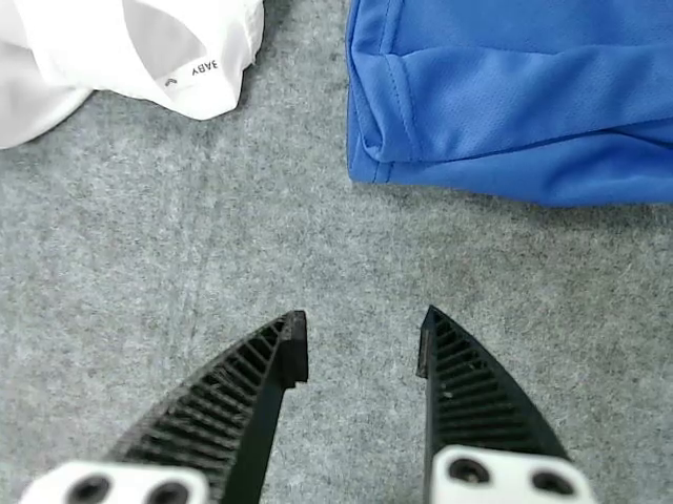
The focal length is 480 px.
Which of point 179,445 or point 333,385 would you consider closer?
point 179,445

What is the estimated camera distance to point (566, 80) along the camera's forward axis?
0.627ft

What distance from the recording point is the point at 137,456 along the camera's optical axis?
8.0 cm

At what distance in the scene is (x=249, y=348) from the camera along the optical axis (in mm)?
115

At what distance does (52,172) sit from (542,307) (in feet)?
0.75

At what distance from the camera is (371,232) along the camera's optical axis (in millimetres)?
215

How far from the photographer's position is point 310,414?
0.22 m

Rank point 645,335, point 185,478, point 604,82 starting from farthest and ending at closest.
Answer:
1. point 645,335
2. point 604,82
3. point 185,478

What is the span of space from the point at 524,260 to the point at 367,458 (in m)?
0.11

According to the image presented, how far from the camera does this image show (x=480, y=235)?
0.21 metres

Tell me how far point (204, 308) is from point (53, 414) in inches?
3.36

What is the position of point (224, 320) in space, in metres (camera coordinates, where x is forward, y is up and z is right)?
(0.217, -0.033, -0.046)

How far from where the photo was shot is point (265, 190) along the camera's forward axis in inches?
8.49

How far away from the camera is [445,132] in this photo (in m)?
0.20

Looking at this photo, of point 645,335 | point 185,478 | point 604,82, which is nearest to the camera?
point 185,478

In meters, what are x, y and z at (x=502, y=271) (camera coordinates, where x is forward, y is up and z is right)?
(0.215, -0.011, 0.079)

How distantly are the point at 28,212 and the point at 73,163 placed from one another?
3.0 cm

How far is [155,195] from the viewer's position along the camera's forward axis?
21.7cm

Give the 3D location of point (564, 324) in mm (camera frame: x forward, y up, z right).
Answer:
(214, -35, 107)

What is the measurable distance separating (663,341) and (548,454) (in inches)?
6.97

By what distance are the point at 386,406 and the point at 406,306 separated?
4.6 cm

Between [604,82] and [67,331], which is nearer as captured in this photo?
[604,82]
